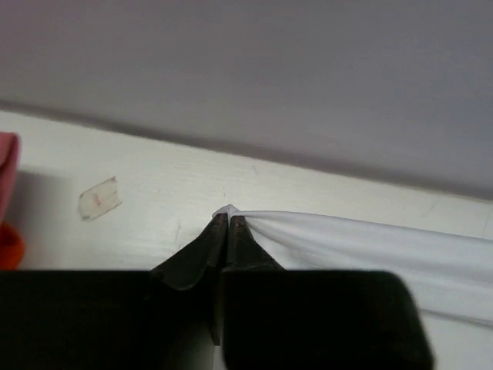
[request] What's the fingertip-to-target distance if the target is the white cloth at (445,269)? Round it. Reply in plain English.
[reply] The white cloth is located 7 inches from the end effector's fingertips.
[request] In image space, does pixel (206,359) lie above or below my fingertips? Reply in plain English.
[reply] Pixel (206,359) appears below the fingertips in the picture.
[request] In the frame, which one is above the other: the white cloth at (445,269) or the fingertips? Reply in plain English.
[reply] The fingertips appear above the white cloth at (445,269) in the frame.
